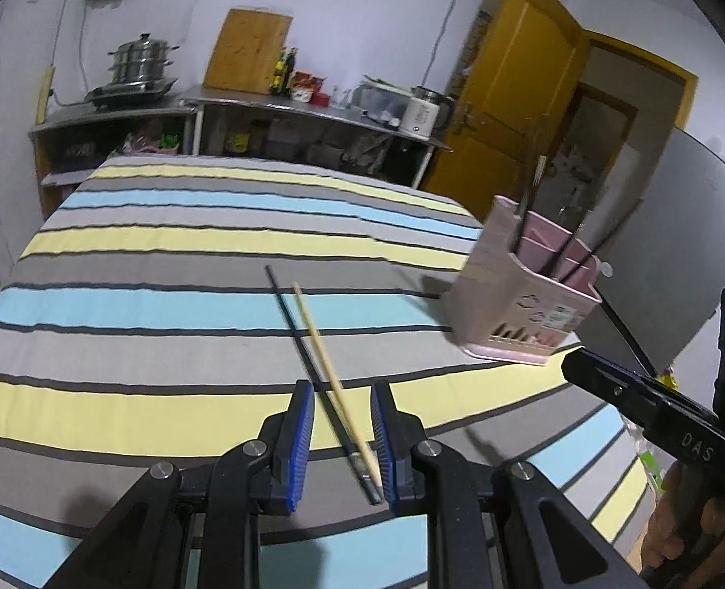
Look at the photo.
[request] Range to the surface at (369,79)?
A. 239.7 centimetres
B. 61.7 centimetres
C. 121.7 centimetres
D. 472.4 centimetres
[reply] C
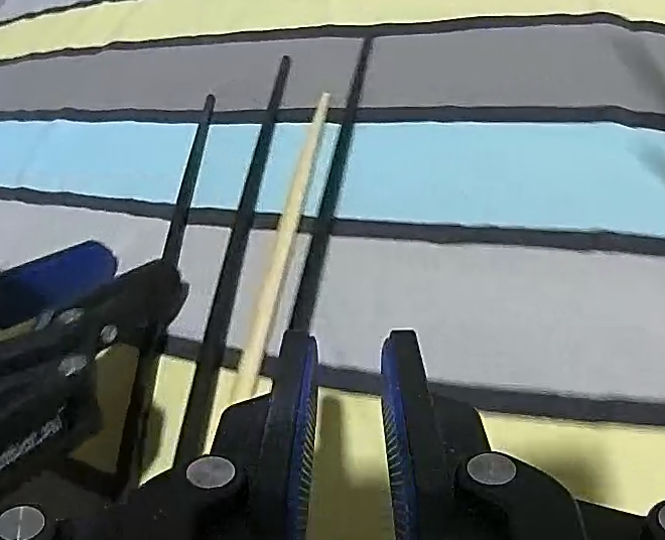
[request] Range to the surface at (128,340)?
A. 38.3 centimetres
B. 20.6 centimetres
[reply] B
